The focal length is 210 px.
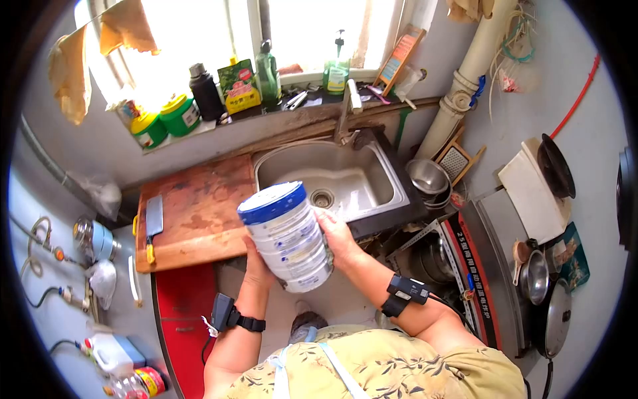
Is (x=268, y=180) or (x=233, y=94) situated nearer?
(x=233, y=94)

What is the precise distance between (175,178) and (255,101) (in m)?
0.463

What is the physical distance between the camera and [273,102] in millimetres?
692

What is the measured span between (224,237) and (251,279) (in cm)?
31.7

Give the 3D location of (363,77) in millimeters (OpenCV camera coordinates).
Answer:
(185, -544, 786)

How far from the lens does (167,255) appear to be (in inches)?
21.19

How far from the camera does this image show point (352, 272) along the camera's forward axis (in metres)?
0.344

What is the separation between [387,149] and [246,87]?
2.244ft

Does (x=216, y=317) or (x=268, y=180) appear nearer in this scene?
(x=216, y=317)

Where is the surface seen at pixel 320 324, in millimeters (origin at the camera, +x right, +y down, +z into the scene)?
(-11, 715, 1012)

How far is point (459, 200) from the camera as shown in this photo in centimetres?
93.4

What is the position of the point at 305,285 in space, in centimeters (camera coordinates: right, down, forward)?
(-3.1, 15.9, 35.4)

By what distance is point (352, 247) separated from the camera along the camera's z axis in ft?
1.178

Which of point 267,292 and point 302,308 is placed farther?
point 302,308

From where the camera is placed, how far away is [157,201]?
60.6 cm

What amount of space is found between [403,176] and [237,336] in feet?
2.596

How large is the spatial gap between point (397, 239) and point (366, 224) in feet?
2.129

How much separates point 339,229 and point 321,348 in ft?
0.701

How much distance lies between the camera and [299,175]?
934 mm

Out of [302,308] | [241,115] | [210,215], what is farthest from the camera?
[302,308]

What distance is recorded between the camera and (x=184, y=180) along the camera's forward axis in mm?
689

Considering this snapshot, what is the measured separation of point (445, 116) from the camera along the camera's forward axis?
0.822 metres

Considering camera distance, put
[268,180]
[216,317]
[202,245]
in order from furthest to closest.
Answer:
[268,180] → [202,245] → [216,317]
